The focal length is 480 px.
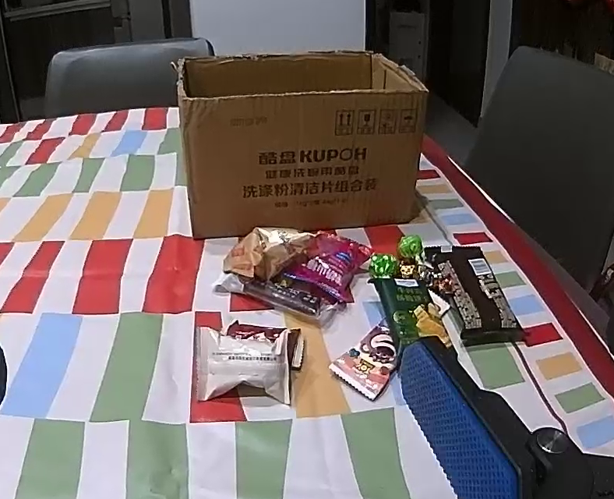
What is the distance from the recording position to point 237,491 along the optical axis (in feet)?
0.840

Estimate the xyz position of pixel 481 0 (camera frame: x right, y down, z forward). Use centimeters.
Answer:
(120.1, -152.1, 263.5)

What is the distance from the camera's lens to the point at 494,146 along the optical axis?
3.148 feet

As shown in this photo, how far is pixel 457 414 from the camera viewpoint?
3.54 inches

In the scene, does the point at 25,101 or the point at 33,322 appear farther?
the point at 25,101

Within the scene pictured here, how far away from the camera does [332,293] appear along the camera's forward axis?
0.389 metres

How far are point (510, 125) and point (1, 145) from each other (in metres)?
0.981

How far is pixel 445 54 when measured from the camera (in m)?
3.338

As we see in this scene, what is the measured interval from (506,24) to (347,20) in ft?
4.666

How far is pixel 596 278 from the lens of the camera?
29.09 inches

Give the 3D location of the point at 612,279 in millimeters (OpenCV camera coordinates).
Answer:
(384, 46, 508)

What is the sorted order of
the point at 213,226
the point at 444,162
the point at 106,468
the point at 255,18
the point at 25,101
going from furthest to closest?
1. the point at 25,101
2. the point at 255,18
3. the point at 444,162
4. the point at 213,226
5. the point at 106,468

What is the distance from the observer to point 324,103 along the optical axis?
408 mm

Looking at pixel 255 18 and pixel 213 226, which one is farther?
pixel 255 18

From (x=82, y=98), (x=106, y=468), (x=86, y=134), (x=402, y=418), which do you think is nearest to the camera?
(x=106, y=468)

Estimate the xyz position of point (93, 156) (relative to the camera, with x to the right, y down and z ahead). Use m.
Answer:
(-0.309, -0.135, 0.639)

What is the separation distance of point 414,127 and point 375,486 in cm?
31.7

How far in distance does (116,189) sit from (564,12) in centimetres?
274.0

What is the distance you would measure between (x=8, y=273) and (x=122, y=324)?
0.494 feet

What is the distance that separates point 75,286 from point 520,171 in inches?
33.26

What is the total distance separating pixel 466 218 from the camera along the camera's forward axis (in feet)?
1.720

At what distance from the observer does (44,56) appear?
3037mm

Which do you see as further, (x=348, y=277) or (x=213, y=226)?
(x=213, y=226)
